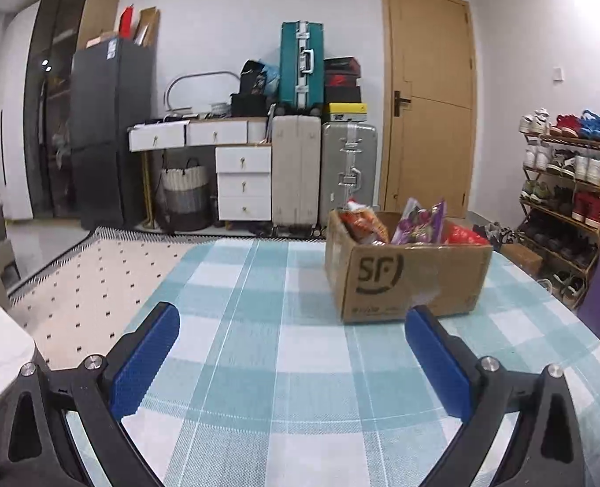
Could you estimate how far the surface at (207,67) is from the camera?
1.97 meters, roughly.
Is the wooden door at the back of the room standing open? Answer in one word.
No
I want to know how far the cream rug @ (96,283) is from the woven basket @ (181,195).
About 1.05 meters, straight-line.
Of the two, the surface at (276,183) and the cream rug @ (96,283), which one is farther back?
It's the surface at (276,183).
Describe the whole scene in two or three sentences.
A cardboard box filled with colorful packages sits on a checkered cloth, with two dark gripper jaws in the foreground. Behind it are a white desk with drawers, stacked suitcases, and a closed wooden door. A rack full of shoes stands on the right, and a pale patterned rug lies on the floor to the left.
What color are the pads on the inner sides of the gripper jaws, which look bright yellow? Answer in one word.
Blue
